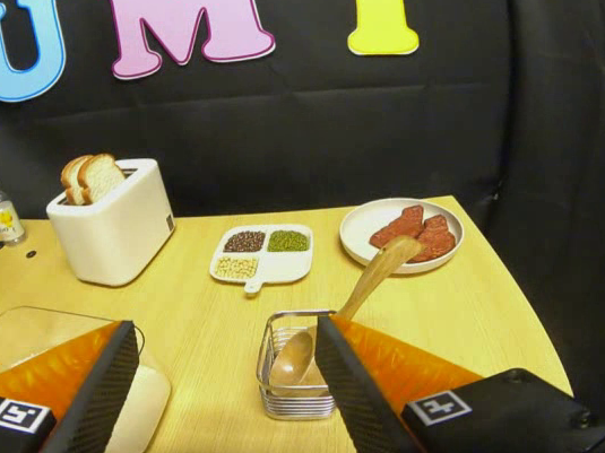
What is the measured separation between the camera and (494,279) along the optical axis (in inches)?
18.18

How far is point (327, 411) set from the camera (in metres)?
0.307

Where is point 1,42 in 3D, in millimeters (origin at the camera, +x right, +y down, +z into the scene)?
(-678, -464, 515)

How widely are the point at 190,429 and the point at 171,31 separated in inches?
29.32

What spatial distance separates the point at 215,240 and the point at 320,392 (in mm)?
424

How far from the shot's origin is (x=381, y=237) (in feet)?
1.896

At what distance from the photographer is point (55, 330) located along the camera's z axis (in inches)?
14.06

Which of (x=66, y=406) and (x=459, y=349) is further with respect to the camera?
(x=459, y=349)

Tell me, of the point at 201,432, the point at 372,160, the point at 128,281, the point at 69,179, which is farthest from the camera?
the point at 372,160

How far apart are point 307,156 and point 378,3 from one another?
411 mm

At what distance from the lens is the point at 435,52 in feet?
2.268

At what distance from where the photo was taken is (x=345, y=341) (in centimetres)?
12.9

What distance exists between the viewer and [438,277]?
49.0 cm

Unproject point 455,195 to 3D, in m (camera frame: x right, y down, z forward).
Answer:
(0.410, -0.074, 0.907)

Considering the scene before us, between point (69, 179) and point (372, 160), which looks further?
point (372, 160)

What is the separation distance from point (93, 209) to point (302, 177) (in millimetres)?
473

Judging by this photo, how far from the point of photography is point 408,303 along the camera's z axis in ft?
1.494

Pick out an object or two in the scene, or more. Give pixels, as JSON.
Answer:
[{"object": "clear container", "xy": [16, 336]}, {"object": "wire holder", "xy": [293, 383]}]
